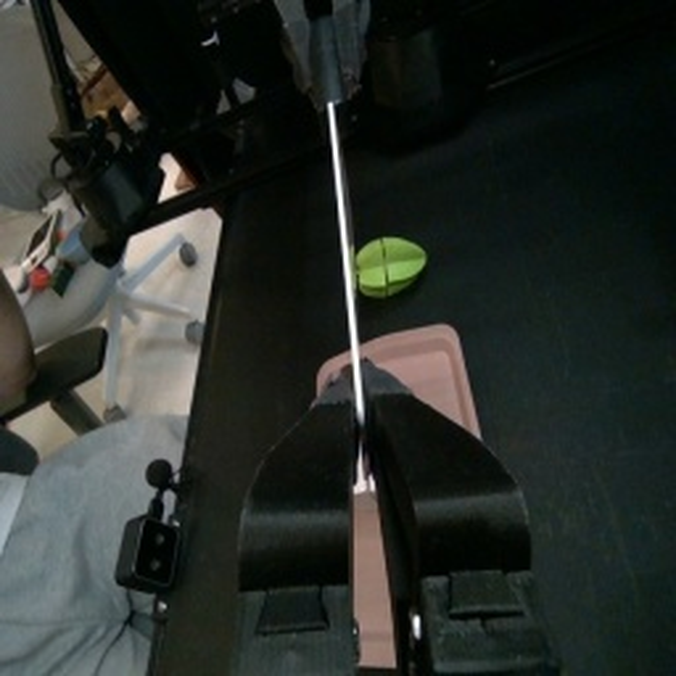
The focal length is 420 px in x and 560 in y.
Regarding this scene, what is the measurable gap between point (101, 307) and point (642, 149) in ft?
4.418

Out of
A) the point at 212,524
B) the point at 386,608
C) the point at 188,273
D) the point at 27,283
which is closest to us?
the point at 386,608

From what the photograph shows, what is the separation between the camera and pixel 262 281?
546 millimetres

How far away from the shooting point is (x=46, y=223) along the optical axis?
138.0cm

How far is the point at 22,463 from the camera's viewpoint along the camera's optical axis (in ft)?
2.179

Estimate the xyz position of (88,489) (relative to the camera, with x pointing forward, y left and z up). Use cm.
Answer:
(62.9, 38.6, -17.6)

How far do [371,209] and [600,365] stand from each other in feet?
0.974

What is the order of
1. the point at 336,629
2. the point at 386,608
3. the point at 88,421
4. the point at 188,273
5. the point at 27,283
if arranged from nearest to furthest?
1. the point at 336,629
2. the point at 386,608
3. the point at 88,421
4. the point at 27,283
5. the point at 188,273

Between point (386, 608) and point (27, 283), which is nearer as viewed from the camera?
point (386, 608)

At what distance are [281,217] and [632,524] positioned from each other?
1.575ft

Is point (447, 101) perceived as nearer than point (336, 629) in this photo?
No

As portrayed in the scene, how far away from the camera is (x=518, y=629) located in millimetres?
66

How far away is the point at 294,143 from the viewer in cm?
66.7

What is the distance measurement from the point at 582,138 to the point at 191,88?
651 millimetres

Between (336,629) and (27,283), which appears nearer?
(336,629)

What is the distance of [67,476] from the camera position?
0.647 m

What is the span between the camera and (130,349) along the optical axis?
1659mm

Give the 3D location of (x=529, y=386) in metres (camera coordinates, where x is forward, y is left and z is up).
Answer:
(0.362, -0.165, -0.033)

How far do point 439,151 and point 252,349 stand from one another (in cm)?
31.1

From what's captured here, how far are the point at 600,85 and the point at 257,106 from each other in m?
0.527

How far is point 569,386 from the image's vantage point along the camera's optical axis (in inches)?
13.83

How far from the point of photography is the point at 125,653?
59.1 centimetres

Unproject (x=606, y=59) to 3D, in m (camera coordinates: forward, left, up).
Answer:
(0.525, -0.339, 0.266)
